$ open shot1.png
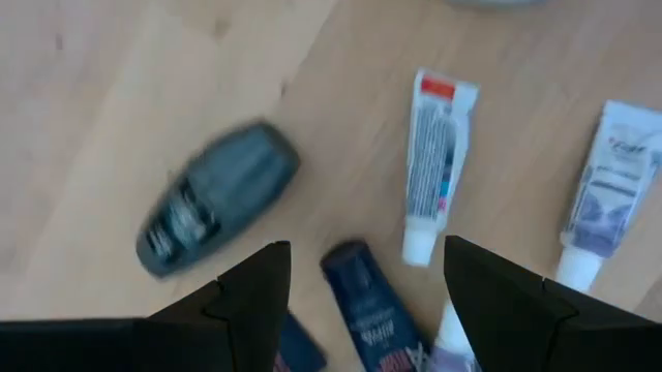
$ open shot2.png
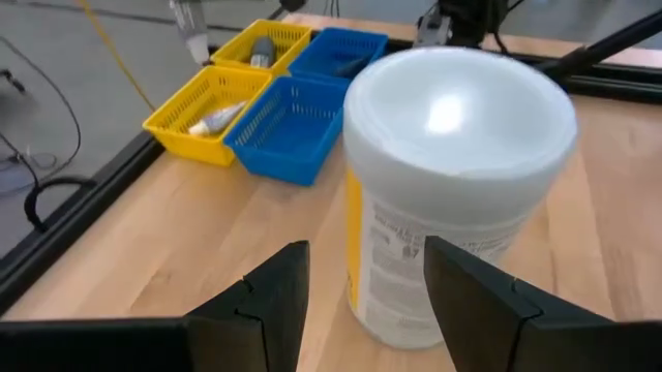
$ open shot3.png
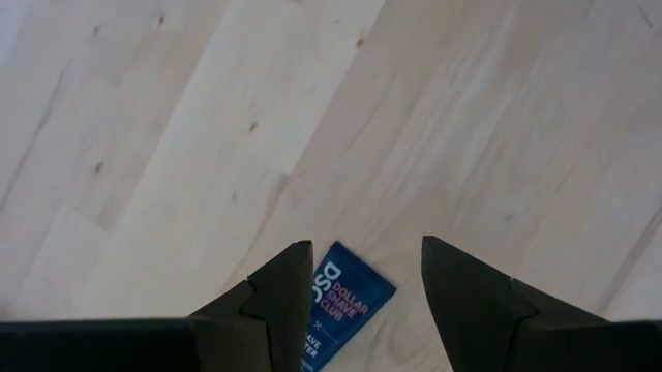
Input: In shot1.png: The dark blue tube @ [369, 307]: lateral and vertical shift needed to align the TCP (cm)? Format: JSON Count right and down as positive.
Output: {"right_cm": 0.9, "down_cm": 6.5}
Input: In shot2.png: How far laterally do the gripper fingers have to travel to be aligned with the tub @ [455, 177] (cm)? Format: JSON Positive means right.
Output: {"right_cm": 3.6}
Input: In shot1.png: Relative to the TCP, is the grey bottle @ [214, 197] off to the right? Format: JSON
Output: {"answer": false}
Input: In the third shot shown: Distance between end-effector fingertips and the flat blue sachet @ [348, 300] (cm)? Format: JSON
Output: {"answer_cm": 10.1}
